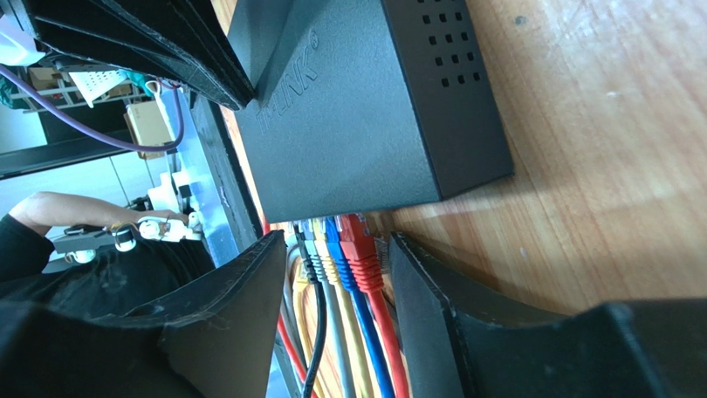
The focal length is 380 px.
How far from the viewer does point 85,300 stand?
88.0 cm

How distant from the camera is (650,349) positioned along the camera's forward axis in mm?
33

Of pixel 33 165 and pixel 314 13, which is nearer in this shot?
pixel 314 13

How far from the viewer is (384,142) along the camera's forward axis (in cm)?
9.4

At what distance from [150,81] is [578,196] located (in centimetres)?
88.7

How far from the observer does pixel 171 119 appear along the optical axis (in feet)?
2.679

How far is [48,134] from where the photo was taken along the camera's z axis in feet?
12.934

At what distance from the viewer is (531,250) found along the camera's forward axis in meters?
0.098

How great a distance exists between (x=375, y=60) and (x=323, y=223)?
8.9 cm

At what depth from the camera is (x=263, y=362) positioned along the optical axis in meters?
0.102

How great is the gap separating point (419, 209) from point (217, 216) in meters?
0.497

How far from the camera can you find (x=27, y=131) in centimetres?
388.7

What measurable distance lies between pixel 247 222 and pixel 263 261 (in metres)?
0.310

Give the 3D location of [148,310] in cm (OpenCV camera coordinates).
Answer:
(-4.1, 2.2, 7.3)

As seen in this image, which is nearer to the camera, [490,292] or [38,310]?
[38,310]

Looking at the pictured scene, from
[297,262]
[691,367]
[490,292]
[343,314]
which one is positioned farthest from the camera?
[297,262]

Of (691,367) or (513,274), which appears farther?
(513,274)

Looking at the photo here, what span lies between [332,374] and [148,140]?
3.981 meters

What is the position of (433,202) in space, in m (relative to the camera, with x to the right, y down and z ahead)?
(0.018, 0.001, 0.084)

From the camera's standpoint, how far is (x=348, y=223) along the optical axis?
0.146 metres

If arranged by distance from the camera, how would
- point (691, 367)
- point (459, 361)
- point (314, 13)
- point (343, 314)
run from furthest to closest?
point (343, 314) > point (314, 13) > point (459, 361) > point (691, 367)

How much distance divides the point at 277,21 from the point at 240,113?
85 mm

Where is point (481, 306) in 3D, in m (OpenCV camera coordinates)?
(0.025, 0.021, 0.075)
